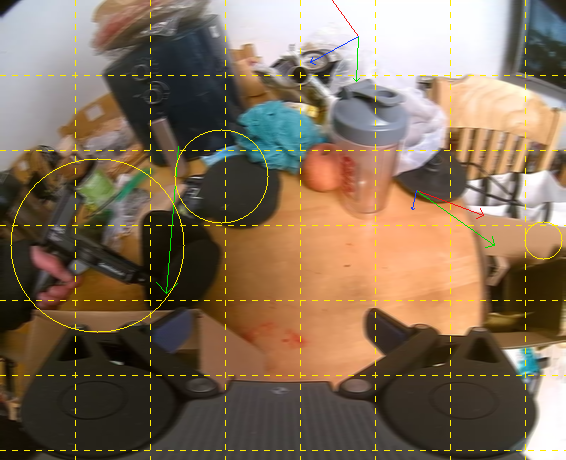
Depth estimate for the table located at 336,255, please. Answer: 37.4 centimeters or so.
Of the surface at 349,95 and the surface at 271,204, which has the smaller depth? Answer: The surface at 349,95 is in front.
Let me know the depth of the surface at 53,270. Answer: Somewhere near 23.6 centimeters.
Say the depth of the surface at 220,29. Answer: 39.6 centimeters, roughly.
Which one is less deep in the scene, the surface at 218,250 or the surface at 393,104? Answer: The surface at 393,104, I think.
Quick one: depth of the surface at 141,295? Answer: 40.2 centimeters or so.
